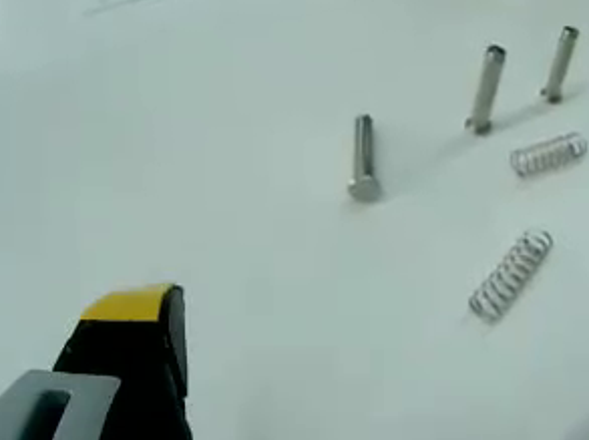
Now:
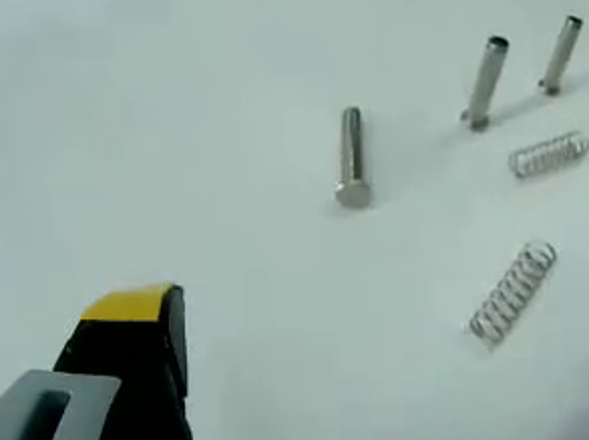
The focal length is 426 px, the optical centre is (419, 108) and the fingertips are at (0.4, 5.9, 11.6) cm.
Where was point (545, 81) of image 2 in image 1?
[547, 90]
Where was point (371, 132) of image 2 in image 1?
[381, 137]
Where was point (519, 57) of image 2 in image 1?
[517, 65]
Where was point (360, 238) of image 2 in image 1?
[366, 233]
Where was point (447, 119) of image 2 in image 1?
[453, 126]
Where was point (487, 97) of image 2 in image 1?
[488, 103]
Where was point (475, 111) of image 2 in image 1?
[478, 117]
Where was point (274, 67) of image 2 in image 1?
[290, 81]
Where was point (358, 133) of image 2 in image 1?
[370, 137]
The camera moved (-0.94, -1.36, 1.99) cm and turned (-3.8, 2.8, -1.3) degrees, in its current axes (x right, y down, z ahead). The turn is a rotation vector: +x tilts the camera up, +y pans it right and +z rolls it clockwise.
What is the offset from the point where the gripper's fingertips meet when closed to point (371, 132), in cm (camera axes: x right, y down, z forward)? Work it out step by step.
Same point in image 1: (381, 137)
Lens distortion: small
Corrected for the turn = (381, 137) rotated by (3.8, -2.8, 1.3) degrees = (360, 108)
Parallax in y = 108 − 132 = -24 px
Pixels from centre = 108 − 108 = 0 px
Depth = (focal length × move down − pixels from centre × move ahead) / parallax = (426 × (-1.36) − 0 × 1.99) / (-24) = (-579.36 − 0) / (-24) = -579.36 / (-24) = 24.1 cm
Right of the camera = (x − centre x) × depth / focal length = (371 − 419) × 24.1 / 426 = -2.7 cm
Down from the camera = (y − centre y) × depth / focal length = (132 − 108) × 24.1 / 426 = 1.4 cm
Offset = (right, down, depth) − fingertips = (-2.7, 1.4, 24.1) − (0.4, 5.9, 11.6) = (-3.1, -4.5, 12.5) cm
Between the fingers? no
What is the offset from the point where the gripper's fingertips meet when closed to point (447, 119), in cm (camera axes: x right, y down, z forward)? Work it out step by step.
Same point in image 1: (453, 126)
Lens distortion: small
Corrected for the turn = (453, 126) rotated by (3.8, -2.8, 1.3) degrees = (432, 98)
Parallax in y = 98 − 119 = -21 px
Pixels from centre = 98 − 108 = -10 px
Depth = (focal length × move down − pixels from centre × move ahead) / parallax = (426 × (-1.36) − (-10) × 1.99) / (-21) = (-579.36 − (-19.9)) / (-21) = -559.46 / (-21) = 26.6 cm
Right of the camera = (x − centre x) × depth / focal length = (447 − 419) × 26.6 / 426 = 1.7 cm
Down from the camera = (y − centre y) × depth / focal length = (119 − 108) × 26.6 / 426 = 0.7 cm
Offset = (right, down, depth) − fingertips = (1.7, 0.7, 26.6) − (0.4, 5.9, 11.6) = (1.3, -5.2, 15.0) cm
Between the fingers? no
